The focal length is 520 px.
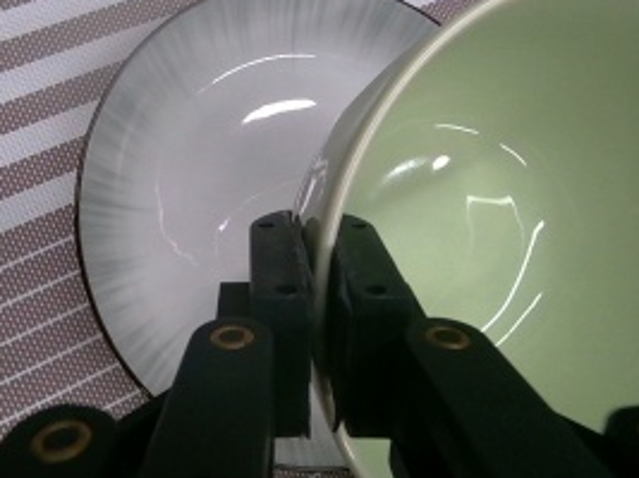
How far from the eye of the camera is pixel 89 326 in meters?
0.19

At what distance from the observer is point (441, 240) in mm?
183

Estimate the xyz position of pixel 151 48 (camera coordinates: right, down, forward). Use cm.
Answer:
(-5.8, -6.6, 17.3)

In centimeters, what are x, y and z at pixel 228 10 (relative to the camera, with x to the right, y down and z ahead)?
(-3.4, -8.4, 18.7)

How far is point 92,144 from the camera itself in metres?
0.16

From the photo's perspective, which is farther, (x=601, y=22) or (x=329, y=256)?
(x=601, y=22)

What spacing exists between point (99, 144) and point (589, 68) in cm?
14.7

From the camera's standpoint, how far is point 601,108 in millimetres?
162

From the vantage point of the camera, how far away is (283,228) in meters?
0.10

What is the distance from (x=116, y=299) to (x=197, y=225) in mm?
44

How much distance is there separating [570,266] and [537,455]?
14.7 centimetres

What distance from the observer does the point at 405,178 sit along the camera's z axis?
0.577 ft

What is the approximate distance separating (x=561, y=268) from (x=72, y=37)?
0.658ft

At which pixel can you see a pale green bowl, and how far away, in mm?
[561,180], 183 mm

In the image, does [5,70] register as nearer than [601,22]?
No

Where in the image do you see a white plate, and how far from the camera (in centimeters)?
(192, 166), 19.8 centimeters

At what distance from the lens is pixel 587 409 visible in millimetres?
175

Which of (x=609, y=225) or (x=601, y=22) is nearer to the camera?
(x=601, y=22)

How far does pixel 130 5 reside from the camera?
0.20 meters
